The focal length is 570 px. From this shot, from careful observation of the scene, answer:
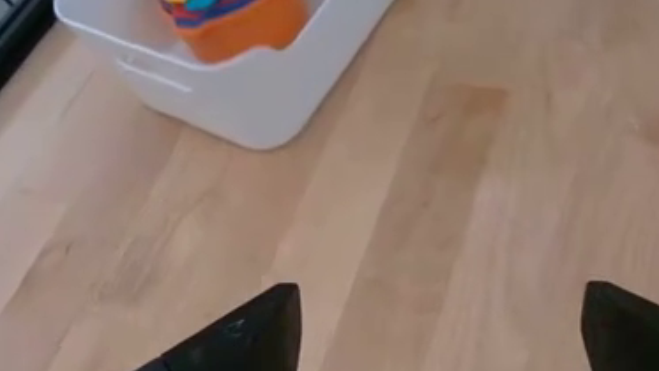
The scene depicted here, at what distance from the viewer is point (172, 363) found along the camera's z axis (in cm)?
7.5

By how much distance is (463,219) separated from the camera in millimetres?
294

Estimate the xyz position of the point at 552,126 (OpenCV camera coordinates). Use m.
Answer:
(0.125, -0.033, 0.311)

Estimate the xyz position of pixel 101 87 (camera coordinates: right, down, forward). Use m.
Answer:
(-0.154, -0.066, 0.414)

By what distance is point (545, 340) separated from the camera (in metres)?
0.251

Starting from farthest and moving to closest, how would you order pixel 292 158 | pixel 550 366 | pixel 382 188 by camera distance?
pixel 292 158
pixel 382 188
pixel 550 366

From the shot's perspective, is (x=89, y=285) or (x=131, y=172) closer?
(x=89, y=285)

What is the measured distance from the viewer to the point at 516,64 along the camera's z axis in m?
0.341

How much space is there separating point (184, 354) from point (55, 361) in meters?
0.269

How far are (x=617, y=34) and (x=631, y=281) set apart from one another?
16.3cm

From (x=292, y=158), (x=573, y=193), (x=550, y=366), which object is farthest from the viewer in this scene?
(x=292, y=158)

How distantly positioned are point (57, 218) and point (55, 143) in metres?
0.060

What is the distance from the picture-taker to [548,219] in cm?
28.2

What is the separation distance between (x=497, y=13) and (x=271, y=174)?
0.586 ft

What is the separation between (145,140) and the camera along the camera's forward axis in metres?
0.378

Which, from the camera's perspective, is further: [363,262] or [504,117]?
[504,117]

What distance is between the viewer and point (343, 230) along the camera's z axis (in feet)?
1.010

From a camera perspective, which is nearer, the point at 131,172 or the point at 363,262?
the point at 363,262

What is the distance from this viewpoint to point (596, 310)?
9.6cm

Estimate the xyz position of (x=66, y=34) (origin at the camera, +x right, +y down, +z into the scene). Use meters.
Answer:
(-0.194, -0.111, 0.455)

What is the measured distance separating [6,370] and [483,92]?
30.1cm

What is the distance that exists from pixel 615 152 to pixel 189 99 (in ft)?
0.781

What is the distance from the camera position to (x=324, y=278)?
29.5 centimetres
